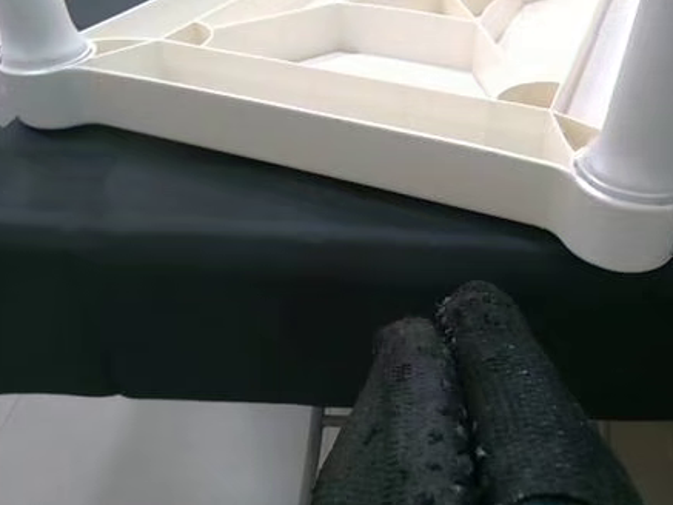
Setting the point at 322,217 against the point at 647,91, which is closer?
the point at 647,91

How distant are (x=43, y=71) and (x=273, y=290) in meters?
0.18

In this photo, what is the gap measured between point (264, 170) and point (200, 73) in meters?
0.08

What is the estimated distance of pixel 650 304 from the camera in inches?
10.49

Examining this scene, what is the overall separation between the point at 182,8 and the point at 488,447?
0.41 meters

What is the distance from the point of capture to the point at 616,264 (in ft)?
0.84

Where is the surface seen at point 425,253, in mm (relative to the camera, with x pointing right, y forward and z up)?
(40, 281, 0)

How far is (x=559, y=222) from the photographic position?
265 millimetres

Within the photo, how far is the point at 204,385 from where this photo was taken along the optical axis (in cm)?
34.4

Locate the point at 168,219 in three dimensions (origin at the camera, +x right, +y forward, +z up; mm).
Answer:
(-80, 313, 16)

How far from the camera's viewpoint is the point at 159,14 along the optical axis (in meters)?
0.40

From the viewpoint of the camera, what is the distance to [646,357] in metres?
0.28

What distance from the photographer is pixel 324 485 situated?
2.45 inches

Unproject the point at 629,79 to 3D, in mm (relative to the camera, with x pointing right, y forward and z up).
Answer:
(107, 223, 64)

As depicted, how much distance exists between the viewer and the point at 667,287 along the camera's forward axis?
0.26 m

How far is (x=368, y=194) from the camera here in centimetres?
31.0

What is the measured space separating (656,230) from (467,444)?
21.7cm

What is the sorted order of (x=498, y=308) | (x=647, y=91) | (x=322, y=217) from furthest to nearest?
(x=322, y=217)
(x=647, y=91)
(x=498, y=308)

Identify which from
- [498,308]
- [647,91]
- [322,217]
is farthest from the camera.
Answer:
[322,217]

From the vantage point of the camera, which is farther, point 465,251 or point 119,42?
point 119,42

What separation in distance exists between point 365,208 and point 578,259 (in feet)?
0.33
